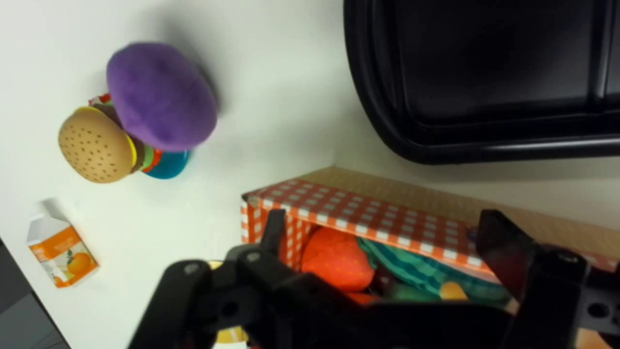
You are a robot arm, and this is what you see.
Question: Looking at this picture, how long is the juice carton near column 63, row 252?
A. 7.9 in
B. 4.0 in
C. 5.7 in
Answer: B

